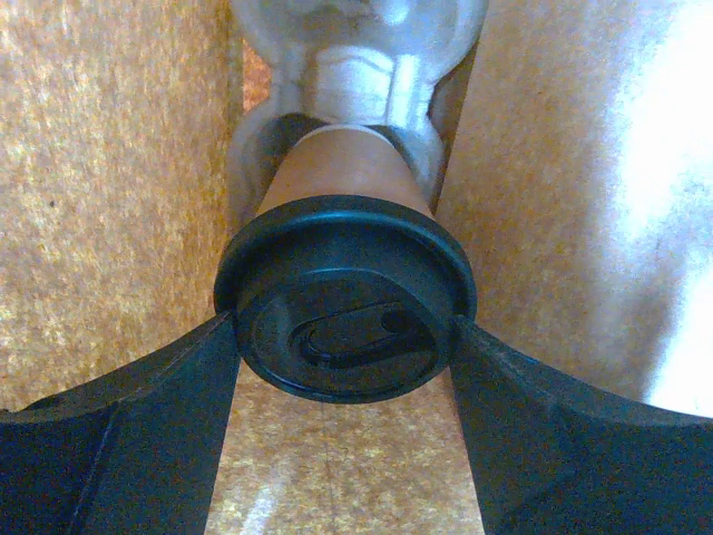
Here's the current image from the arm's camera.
Depth of the spot at [516, 446] from the viewer? Use a full sentence.
Answer:
The spot at [516, 446] sits 3.1 cm from the camera.
Tell me how far into the scene the spot at [182, 460] sits, measured from the camera. Use a full sentence.
Answer:
The distance between the lens and the spot at [182, 460] is 3.1 cm.
Depth to the spot at [175, 428], please. Use a full sentence.
Answer:
From where the picture was taken, the spot at [175, 428] is about 3.2 cm away.
